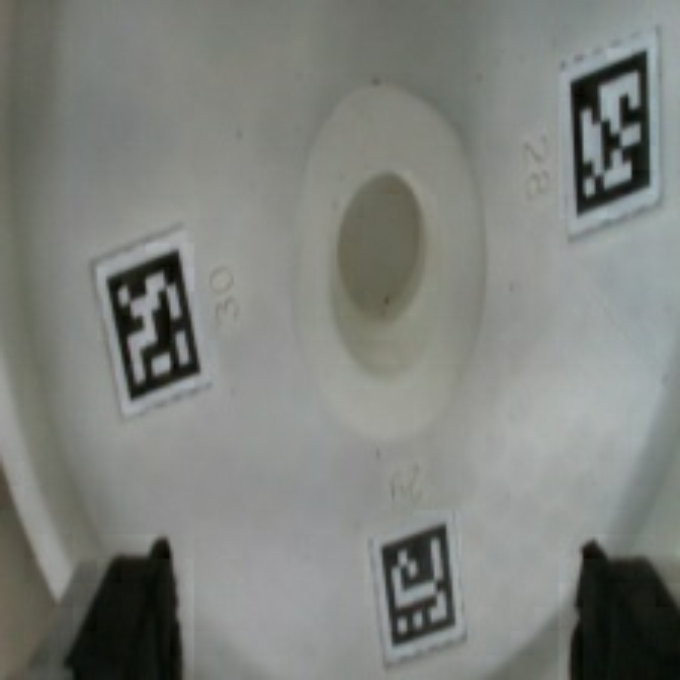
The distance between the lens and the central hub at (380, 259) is 130 mm.
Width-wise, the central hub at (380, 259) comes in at 22 mm.
